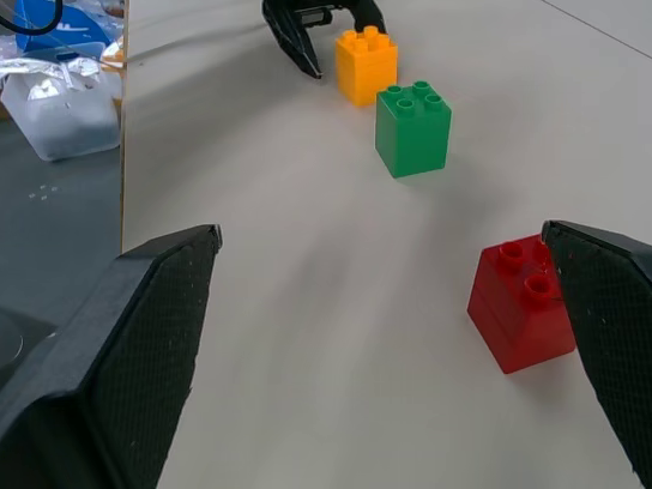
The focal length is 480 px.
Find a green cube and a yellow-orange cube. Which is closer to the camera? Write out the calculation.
Green cube: pixel (412, 114), depth: about 24.6 cm
Yellow-orange cube: pixel (367, 56), depth: about 30.1 cm
Comparison: 24.6 < 30.1
Answer: green cube
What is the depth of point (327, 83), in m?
0.349
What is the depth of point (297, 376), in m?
0.179
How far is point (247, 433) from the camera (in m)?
0.164
